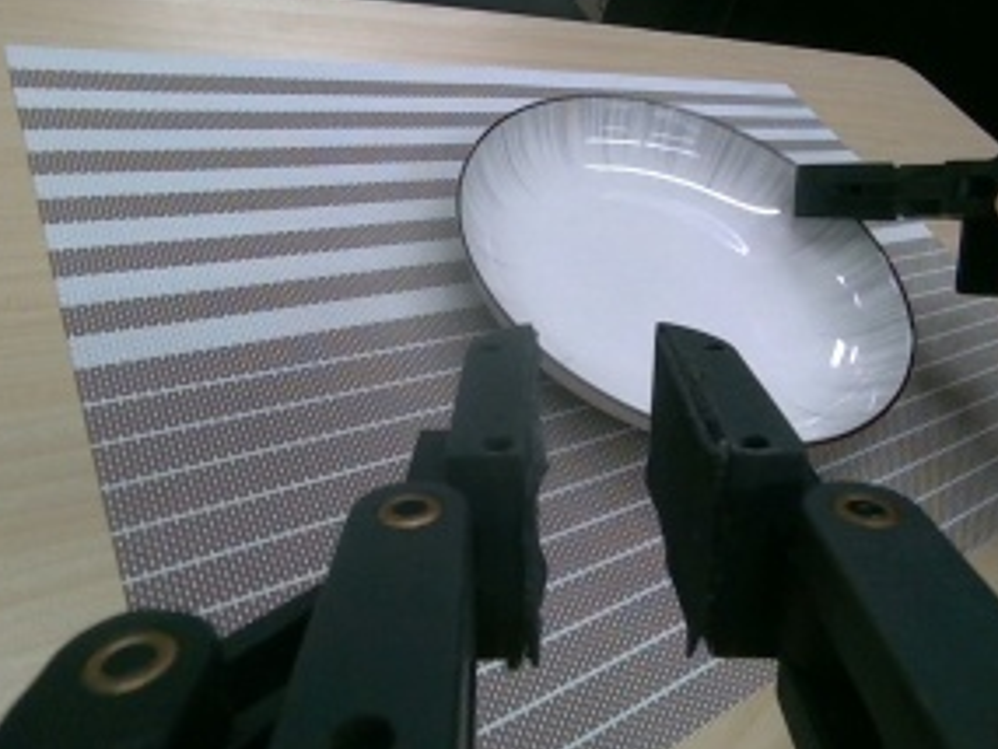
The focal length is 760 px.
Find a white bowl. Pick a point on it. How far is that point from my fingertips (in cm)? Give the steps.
Where the fingertips would meet: at (587, 393), depth: about 11.4 cm
White bowl: at (632, 229), depth: about 33.4 cm
Ahead = object depth - fingertip depth = 33.4 - 11.4 = 22.0 cm
Right of the fingertips: about 3.8 cm
Down from the fingertips: about -5.7 cm
Distance = sqrt(ahead^2 + right^2 + down^2) = sqrt(22.0^2 + 3.8^2 + (-5.7)^2) = 23.0 cm
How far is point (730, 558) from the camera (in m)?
0.078
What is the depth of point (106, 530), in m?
0.182
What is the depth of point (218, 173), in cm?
27.0
